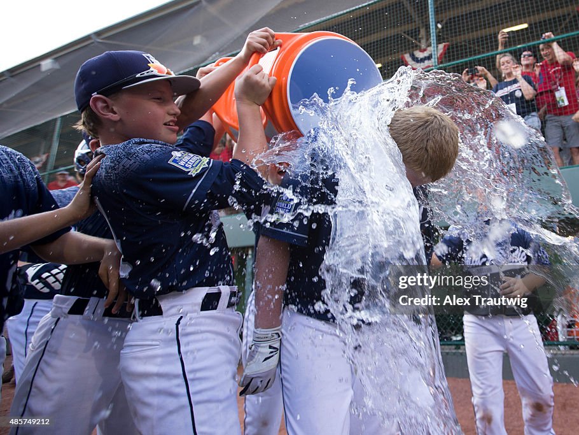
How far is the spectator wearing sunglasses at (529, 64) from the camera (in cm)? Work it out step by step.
Endpoints: (532, 51), (533, 81)
Real size: about 35.4 cm
Size in pixels = sqrt((533 - 532)^2 + (81 - 51)^2) = 30 px
Focal length: about 430 px
Depth = focal length * real size / size in pixels = 430 * 35.4 / 30 = 507.4 cm
